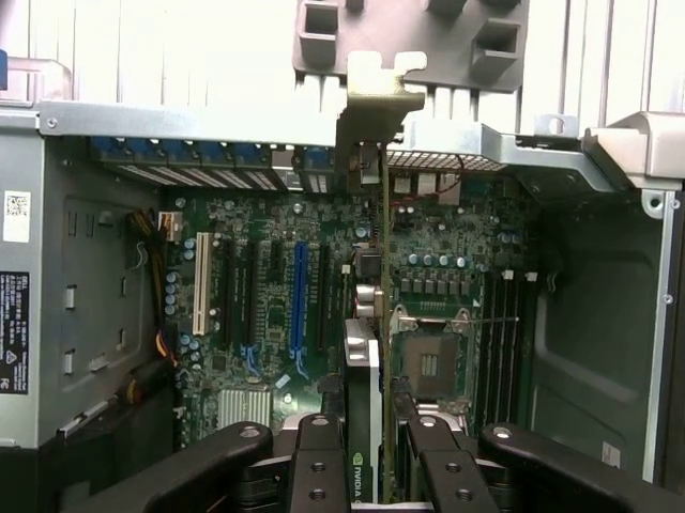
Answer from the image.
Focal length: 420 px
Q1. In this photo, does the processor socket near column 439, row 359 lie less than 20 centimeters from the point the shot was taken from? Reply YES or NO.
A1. NO

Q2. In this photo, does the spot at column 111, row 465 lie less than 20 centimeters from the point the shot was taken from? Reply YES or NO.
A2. NO

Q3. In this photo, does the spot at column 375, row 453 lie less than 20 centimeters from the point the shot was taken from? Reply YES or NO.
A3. YES

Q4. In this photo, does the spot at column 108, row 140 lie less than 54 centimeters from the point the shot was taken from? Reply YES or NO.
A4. YES

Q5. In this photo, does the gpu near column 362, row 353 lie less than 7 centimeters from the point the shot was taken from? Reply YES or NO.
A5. NO

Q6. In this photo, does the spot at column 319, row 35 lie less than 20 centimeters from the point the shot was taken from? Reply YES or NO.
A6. NO

